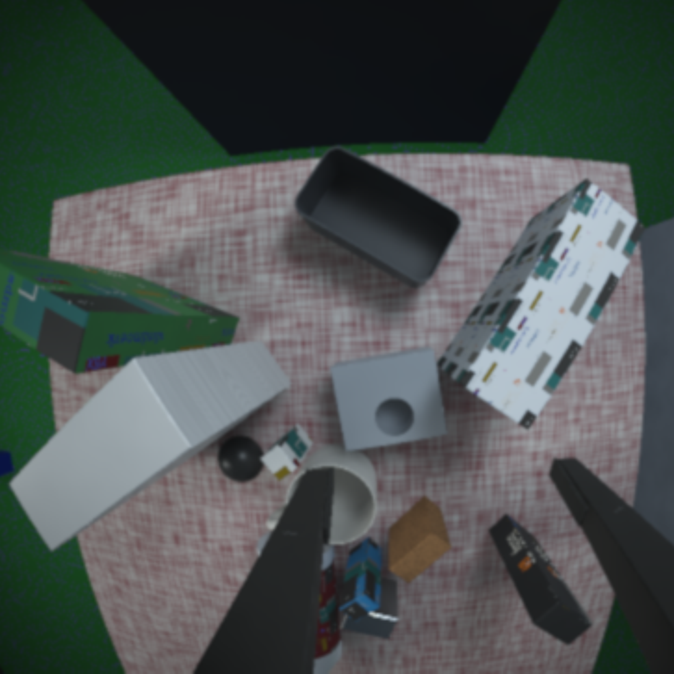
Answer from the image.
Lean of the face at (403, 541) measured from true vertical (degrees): 0 deg
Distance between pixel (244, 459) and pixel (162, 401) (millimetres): 180 mm
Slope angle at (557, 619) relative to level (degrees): 1 deg
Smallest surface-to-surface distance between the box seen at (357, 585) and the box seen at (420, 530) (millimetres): 20 mm
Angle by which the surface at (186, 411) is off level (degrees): 90 deg
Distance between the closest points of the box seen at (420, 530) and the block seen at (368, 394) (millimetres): 68 mm
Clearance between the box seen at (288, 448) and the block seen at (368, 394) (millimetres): 34 mm
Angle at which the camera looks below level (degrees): 83 deg
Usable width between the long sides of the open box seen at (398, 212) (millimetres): 60 mm
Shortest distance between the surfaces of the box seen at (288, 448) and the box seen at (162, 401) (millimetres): 31 mm
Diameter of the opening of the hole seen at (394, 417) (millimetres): 31 mm
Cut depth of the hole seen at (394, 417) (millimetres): 27 mm
